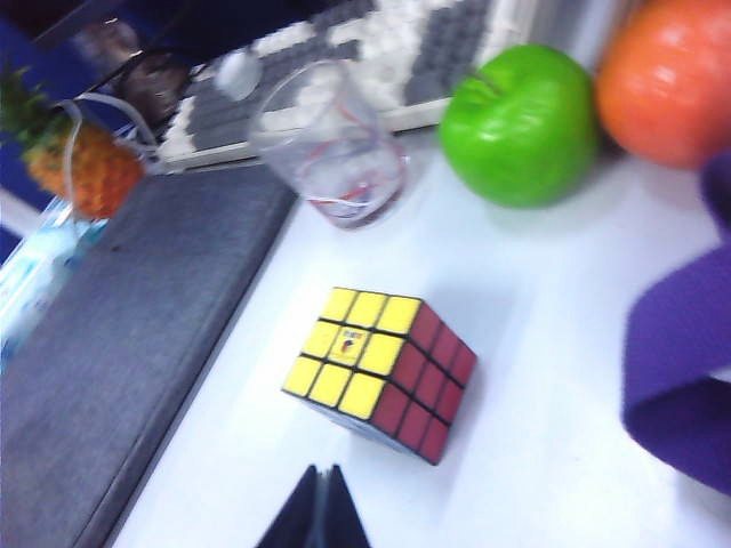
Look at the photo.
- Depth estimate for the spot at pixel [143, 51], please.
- The camera is 0.599 m from the spot at pixel [143, 51].
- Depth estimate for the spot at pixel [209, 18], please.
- The camera is 0.584 m from the spot at pixel [209, 18].
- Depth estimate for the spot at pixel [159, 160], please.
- The camera is 0.632 m from the spot at pixel [159, 160].
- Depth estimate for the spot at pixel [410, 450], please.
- The camera is 0.227 m from the spot at pixel [410, 450].
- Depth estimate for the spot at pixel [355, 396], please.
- The camera is 0.215 m from the spot at pixel [355, 396].
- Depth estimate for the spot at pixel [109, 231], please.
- The camera is 0.575 m from the spot at pixel [109, 231].
